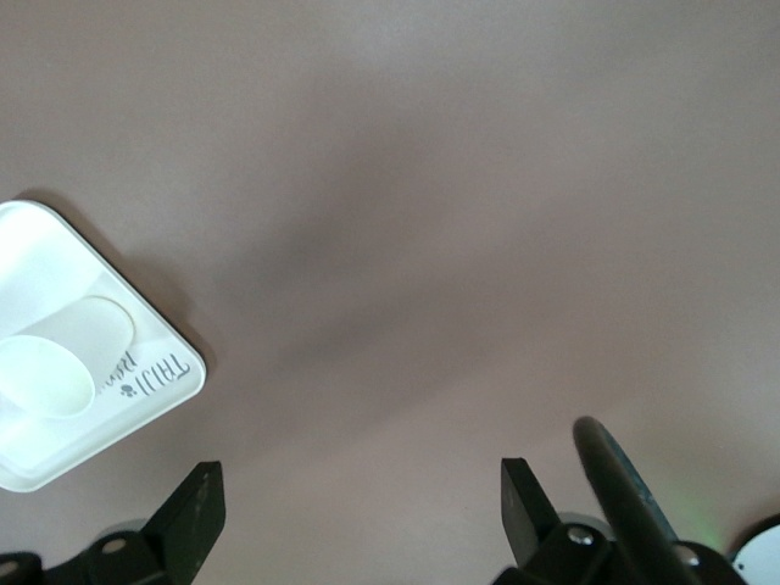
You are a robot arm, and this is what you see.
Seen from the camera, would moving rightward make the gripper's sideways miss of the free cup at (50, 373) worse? yes
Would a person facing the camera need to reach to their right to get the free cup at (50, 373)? yes
